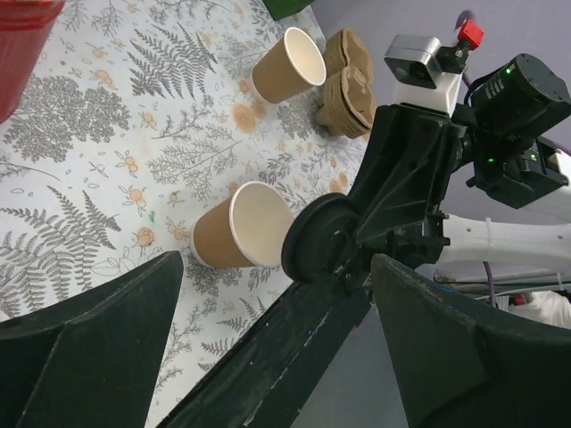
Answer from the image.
which nearer the surface at (66, 343) or the surface at (87, 27) - the surface at (66, 343)
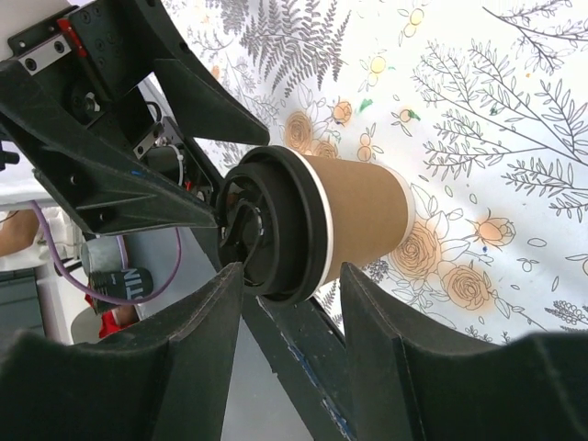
which nearer the surface at (205, 324) or the surface at (511, 290) - the surface at (205, 324)
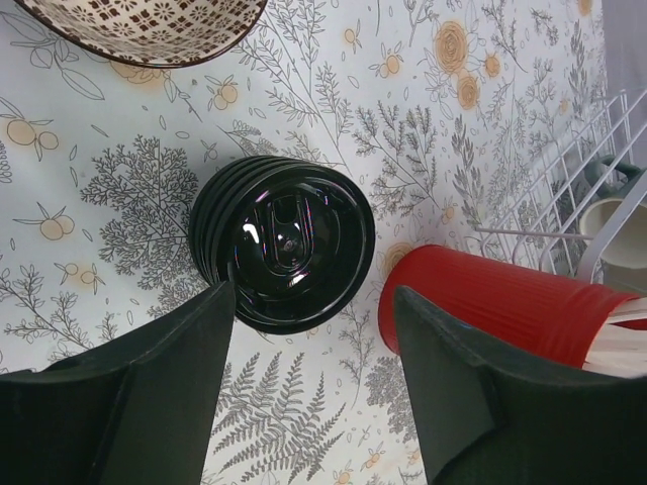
which nearer the surface at (175, 79) or the surface at (53, 18) - the surface at (53, 18)
